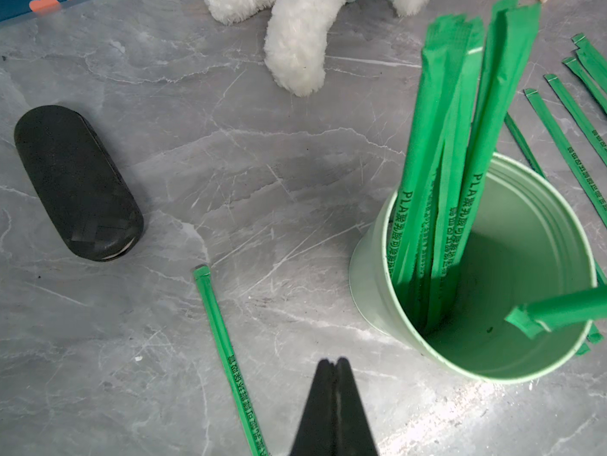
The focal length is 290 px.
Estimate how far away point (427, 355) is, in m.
0.134
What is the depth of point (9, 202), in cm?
28.5
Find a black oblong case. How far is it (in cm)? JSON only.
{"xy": [86, 198], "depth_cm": 25.4}
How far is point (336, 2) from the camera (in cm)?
29.6
